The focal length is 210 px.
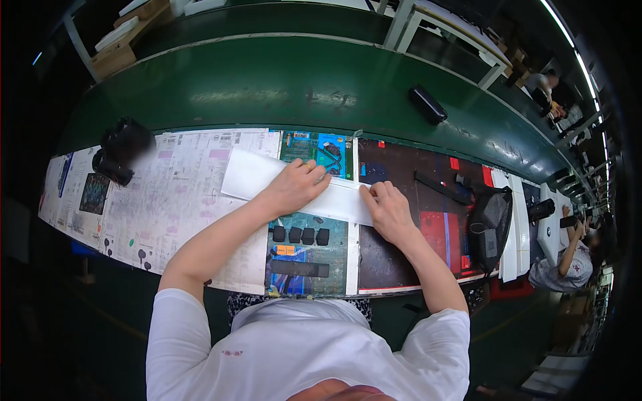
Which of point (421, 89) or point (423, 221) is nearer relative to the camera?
point (423, 221)

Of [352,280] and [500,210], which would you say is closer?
[352,280]

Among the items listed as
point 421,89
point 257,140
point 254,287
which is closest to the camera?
point 254,287

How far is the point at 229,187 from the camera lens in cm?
41.4

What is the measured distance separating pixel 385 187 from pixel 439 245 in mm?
219

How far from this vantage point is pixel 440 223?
461 millimetres

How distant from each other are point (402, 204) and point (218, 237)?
355 mm

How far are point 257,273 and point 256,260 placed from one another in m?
0.028

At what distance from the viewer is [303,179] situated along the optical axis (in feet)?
1.241

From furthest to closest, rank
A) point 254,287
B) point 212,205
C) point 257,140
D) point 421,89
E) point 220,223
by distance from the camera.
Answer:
1. point 421,89
2. point 257,140
3. point 212,205
4. point 254,287
5. point 220,223

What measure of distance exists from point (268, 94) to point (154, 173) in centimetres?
40.1

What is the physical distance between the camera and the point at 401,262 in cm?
42.7

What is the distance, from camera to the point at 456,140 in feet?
1.788

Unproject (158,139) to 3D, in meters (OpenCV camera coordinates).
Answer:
(-0.470, -0.196, 0.456)

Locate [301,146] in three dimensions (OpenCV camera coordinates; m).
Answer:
(-0.037, -0.139, 0.479)

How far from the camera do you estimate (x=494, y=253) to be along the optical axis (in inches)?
15.67

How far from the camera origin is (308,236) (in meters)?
0.412

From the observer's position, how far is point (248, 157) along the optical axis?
0.418m

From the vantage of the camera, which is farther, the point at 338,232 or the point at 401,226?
the point at 338,232

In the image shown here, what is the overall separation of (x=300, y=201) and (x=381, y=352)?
308mm

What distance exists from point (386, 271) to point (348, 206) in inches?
6.73

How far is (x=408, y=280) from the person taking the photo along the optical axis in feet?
1.373

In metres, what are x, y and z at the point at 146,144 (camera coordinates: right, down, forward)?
(-0.521, -0.185, 0.446)
